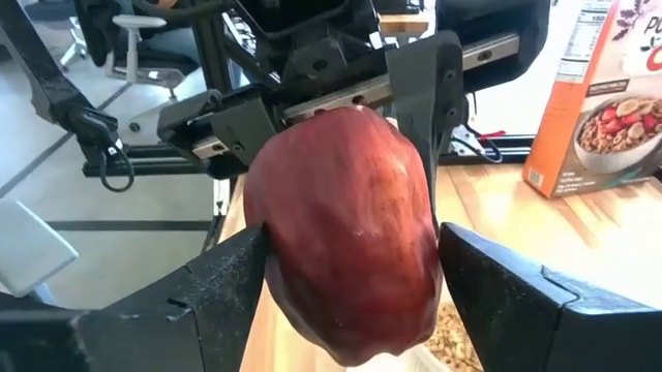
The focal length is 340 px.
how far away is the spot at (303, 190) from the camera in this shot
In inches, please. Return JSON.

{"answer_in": 3.9}

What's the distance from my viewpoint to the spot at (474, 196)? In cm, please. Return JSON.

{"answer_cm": 54.9}

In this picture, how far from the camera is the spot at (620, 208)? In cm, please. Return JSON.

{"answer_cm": 52.2}

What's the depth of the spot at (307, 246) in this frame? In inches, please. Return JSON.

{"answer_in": 3.8}

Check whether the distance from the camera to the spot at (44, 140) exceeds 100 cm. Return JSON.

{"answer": true}

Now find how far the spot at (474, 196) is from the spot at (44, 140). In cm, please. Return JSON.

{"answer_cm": 289.2}

